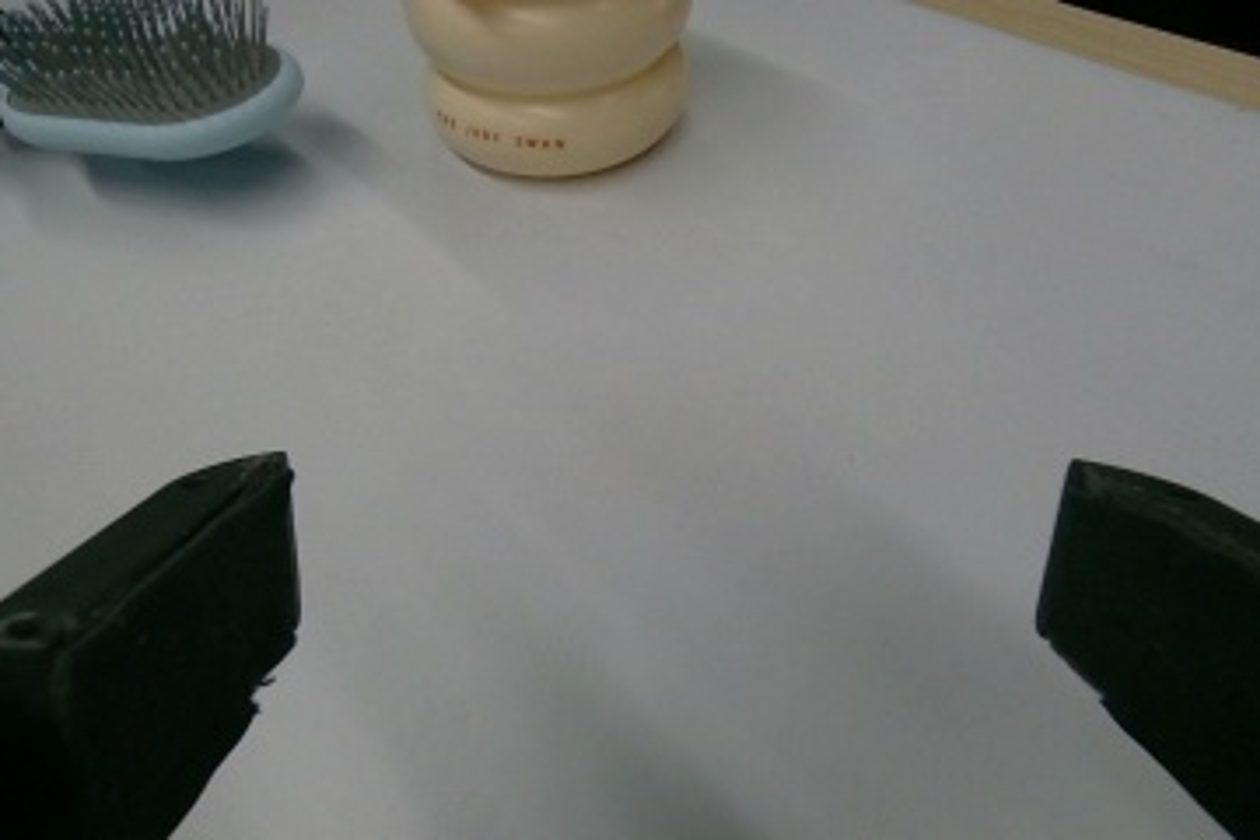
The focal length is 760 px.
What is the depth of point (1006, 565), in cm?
17.8
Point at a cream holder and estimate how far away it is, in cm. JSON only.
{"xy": [558, 78], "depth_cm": 24.9}
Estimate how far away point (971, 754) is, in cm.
15.3
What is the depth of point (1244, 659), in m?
0.066
